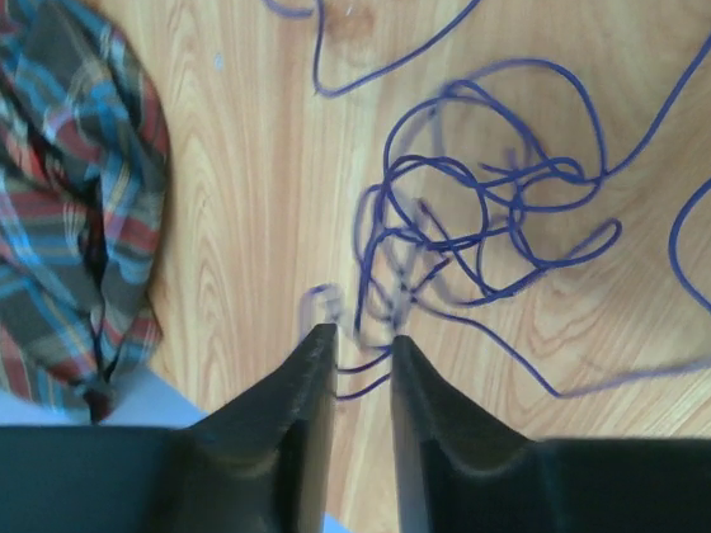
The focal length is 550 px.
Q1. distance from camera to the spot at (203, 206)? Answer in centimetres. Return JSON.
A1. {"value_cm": 32.4}

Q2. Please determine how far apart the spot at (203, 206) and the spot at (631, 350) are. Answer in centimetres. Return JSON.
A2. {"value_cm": 23.8}

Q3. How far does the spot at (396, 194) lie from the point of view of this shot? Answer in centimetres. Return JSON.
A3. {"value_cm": 23.2}

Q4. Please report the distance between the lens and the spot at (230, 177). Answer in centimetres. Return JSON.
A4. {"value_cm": 29.8}

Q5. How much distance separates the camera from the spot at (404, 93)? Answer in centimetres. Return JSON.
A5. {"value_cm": 20.9}

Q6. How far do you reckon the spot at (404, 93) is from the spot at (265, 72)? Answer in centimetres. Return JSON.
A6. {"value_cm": 7.5}

